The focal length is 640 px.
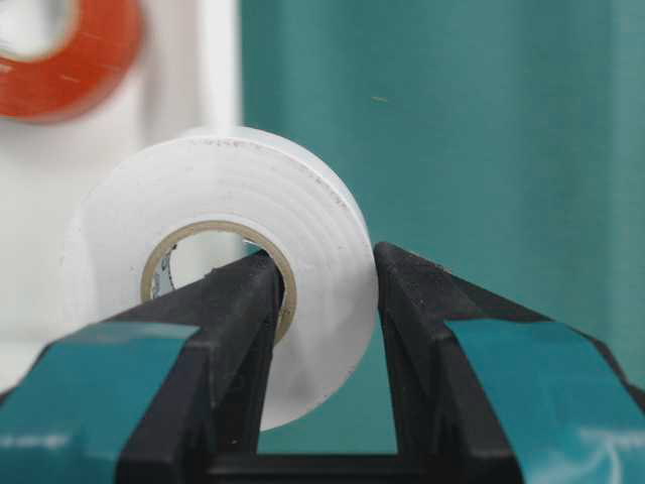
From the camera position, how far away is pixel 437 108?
0.772ft

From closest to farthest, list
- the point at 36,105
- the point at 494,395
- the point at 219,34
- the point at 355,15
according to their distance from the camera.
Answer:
the point at 494,395, the point at 219,34, the point at 36,105, the point at 355,15

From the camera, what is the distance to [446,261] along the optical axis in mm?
237

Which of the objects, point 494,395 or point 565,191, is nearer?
point 494,395

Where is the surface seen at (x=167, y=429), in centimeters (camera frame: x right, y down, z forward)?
(-1.4, 1.9, 6.2)

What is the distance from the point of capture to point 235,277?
113 mm

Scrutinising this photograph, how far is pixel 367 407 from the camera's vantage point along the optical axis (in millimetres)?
238

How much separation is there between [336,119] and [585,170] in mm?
94

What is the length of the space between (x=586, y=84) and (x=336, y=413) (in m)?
0.153

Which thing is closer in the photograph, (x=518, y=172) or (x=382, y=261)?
(x=382, y=261)

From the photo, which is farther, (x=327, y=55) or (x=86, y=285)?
(x=327, y=55)

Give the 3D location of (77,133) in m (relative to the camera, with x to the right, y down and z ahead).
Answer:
(-0.085, -0.038, 0.232)

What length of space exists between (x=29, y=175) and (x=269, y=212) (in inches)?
5.72

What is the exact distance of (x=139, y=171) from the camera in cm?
12.0

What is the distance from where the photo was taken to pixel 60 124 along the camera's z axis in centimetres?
23.2

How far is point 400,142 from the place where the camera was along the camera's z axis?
23.6 cm

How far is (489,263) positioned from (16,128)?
180mm

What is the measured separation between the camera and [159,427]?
0.204 feet

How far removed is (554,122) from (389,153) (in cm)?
6.2

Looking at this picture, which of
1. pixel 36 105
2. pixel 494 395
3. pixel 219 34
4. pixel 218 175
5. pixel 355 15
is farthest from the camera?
pixel 355 15

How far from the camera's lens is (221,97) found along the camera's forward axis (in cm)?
19.2

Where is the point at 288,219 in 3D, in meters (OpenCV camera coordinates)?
(-0.004, -0.004, 0.125)

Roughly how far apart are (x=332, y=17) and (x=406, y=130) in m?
0.049
